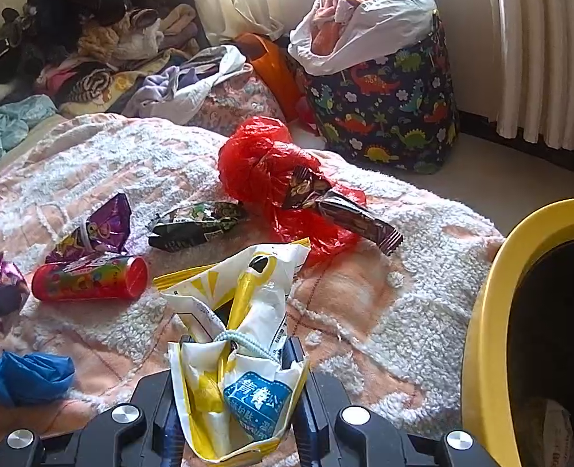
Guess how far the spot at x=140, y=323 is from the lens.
Maybe 20.4 centimetres.
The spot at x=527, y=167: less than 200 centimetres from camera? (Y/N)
Y.
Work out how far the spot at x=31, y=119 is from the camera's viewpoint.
Depth: 100.7 centimetres.
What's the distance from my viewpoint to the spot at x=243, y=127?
Looks like 27.8 centimetres.
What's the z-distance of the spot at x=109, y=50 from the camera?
I'd say 131.2 centimetres.
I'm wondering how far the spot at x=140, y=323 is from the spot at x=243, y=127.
approx 17.1 centimetres
